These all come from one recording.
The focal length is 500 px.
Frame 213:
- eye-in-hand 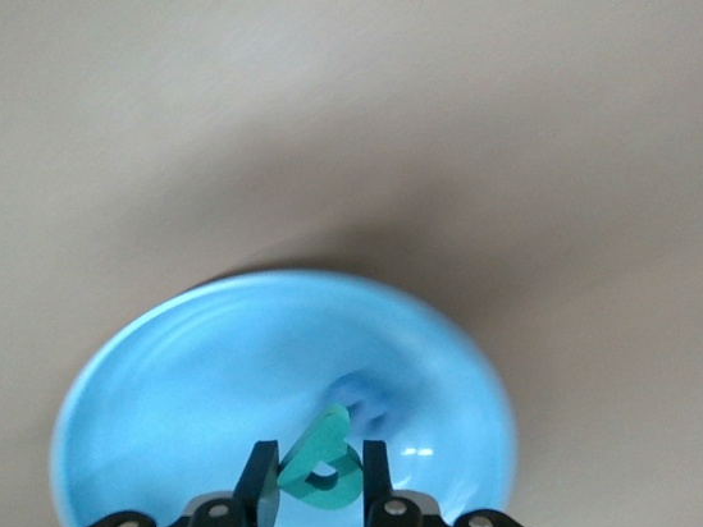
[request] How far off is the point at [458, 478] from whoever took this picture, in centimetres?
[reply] 23.5 cm
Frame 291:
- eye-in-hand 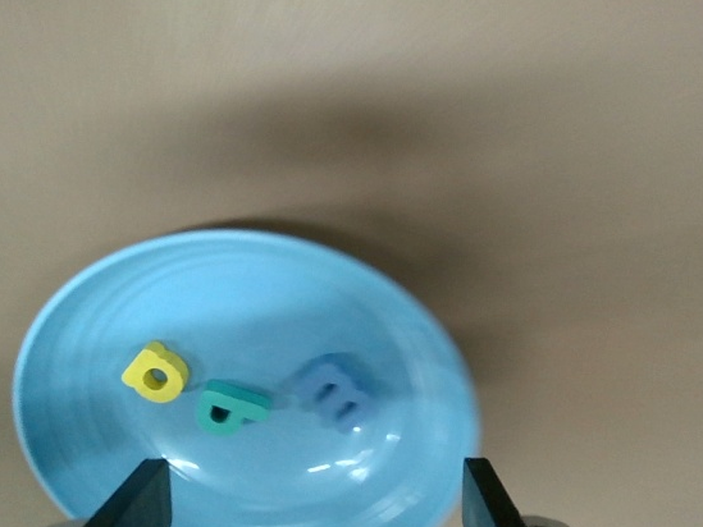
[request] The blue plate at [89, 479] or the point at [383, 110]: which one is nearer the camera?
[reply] the point at [383, 110]
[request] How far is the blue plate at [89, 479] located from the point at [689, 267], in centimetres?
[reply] 29.6 cm
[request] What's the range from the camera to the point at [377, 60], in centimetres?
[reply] 18.5 cm
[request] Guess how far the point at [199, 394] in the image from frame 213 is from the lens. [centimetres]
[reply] 21.8 cm
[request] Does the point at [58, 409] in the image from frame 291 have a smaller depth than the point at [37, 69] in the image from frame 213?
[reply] no
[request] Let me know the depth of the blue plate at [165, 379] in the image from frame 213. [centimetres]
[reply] 21.3 cm
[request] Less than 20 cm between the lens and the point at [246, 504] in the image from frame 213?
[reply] yes
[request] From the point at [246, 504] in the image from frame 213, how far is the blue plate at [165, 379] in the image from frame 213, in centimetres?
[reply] 10.7 cm
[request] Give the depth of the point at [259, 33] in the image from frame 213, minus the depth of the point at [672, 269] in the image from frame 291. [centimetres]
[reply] -3.2 cm
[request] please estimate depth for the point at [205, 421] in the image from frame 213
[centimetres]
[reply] 22.3 cm
